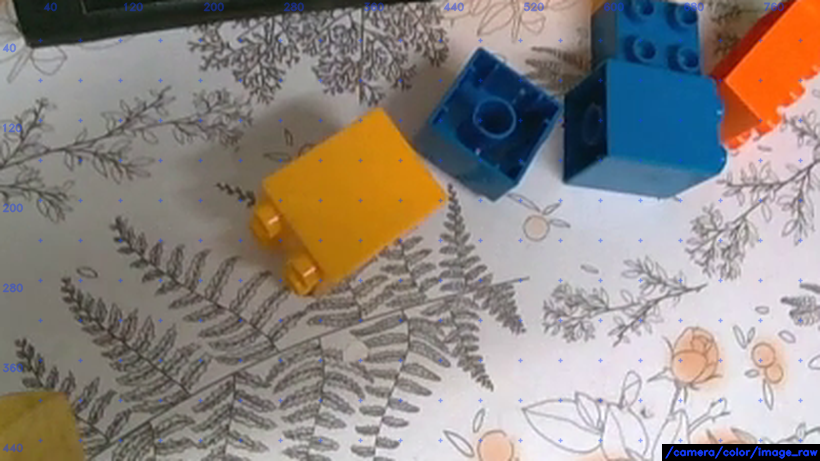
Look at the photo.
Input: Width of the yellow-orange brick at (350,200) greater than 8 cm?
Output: Nope.
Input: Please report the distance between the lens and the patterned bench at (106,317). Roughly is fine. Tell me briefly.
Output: Around 21 cm.
